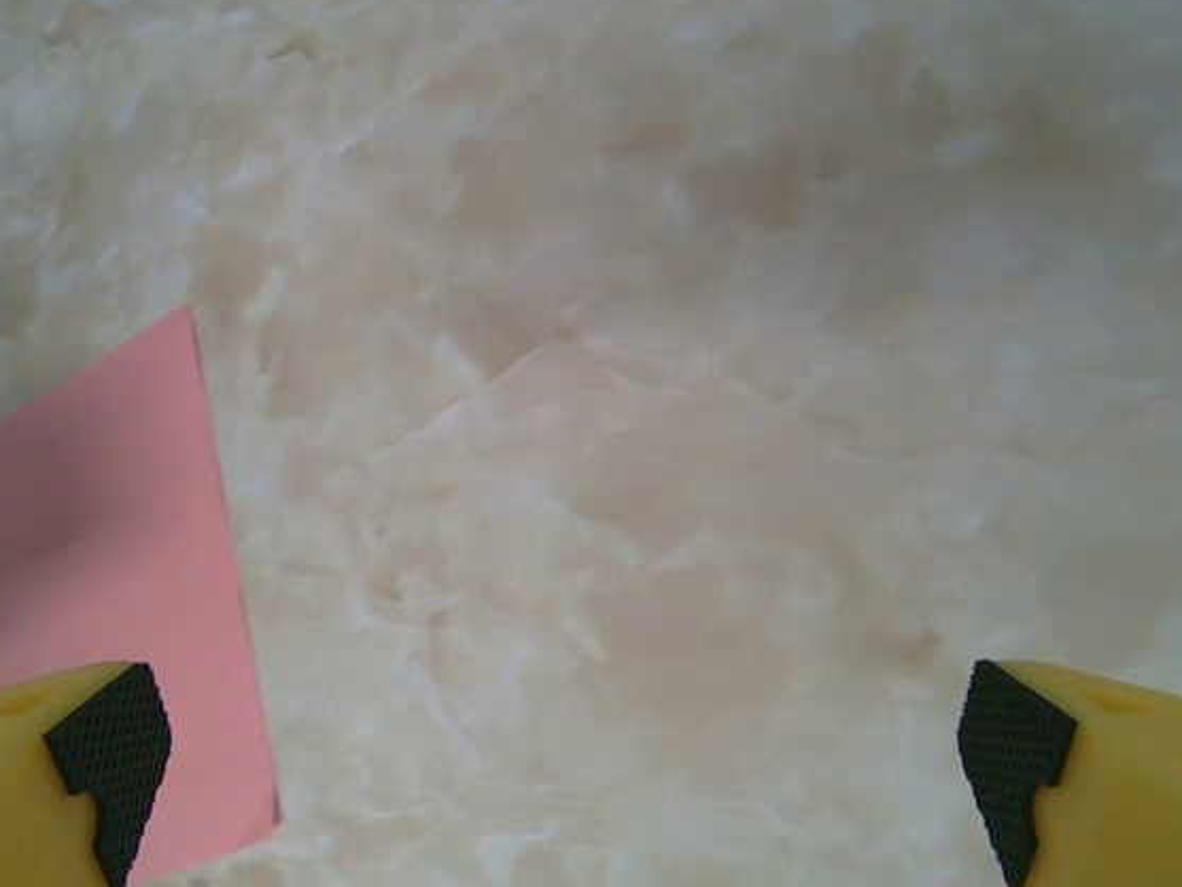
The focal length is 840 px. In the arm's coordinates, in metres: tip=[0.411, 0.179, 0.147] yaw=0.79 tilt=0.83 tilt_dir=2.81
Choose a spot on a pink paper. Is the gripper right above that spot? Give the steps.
Pink paper: at (77, 514)
Going straight down, the gripper lands at: (791, 656)
Offset right in the picture ~ -0.273 m
Offset up in the picture ~ 0.051 m
Picture right, in the arm's axes = (cos(yaw), sin(yaw)) = (cos(0.79), sin(0.79)) = (0.704, 0.710)
Picture up, in the arm's axes = (-sin(yaw), cos(yaw)) = (-0.710, 0.704)
Move = offset right * picture right + offset up * picture up = -0.273 * (0.704, 0.710) + 0.051 * (-0.710, 0.704) = (-0.228, -0.158) m
Target = tip + move = (0.411, 0.179) + (-0.228, -0.158) = (0.183, 0.021) m
Distance to move = sqrt((-0.228)**2 + (-0.158)**2) = 0.277 m
Lined up (within 0.02 m)? 0.277 >= 0.02, so no
